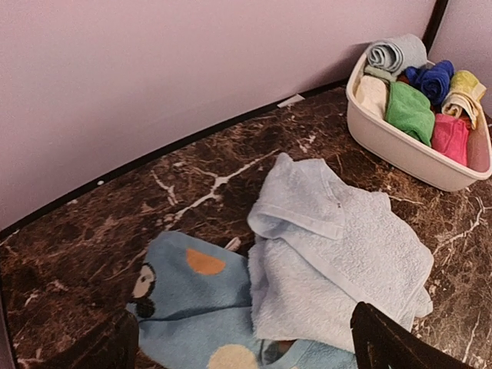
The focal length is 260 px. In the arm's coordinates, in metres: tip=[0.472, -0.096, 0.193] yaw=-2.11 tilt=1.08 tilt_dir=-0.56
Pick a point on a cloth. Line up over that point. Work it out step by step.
Cloth: pixel (332, 249)
Spot straight below the gripper: (242, 345)
Gap right in the picture ~ 0.092 m
Gap up in the picture ~ 0.088 m
Picture right, in the arm's axes = (cos(yaw), sin(yaw)) = (cos(-2.11), sin(-2.11)) = (-0.513, -0.858)
Picture up, in the arm's axes = (-sin(yaw), cos(yaw)) = (0.858, -0.513)
Move = gap right * picture right + gap up * picture up = 0.092 * (-0.513, -0.858) + 0.088 * (0.858, -0.513) = (0.028, -0.124) m
New position = tip + move = (0.472, -0.096) + (0.028, -0.124) = (0.500, -0.220) m
Distance to move = sqrt(0.028**2 + (-0.124)**2) = 0.127 m
Lined up already (within 0.02 m)? 0.127 >= 0.02, so no
